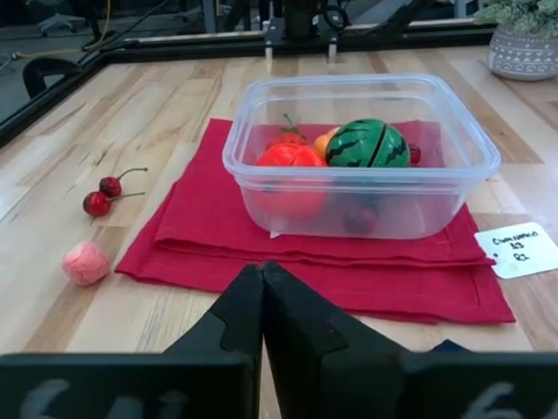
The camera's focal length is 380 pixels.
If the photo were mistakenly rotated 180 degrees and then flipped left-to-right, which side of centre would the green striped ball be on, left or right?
right
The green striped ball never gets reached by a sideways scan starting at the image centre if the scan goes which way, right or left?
left
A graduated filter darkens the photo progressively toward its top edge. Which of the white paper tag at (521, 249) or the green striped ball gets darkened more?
the green striped ball
